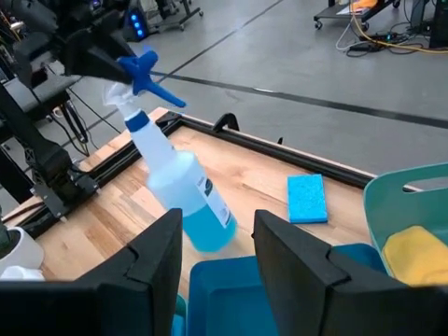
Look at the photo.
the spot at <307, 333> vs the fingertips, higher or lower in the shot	lower
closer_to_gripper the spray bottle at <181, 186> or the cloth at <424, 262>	the spray bottle
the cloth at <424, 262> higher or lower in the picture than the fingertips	lower
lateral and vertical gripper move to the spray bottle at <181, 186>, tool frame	left 2.4 cm; down 11.5 cm
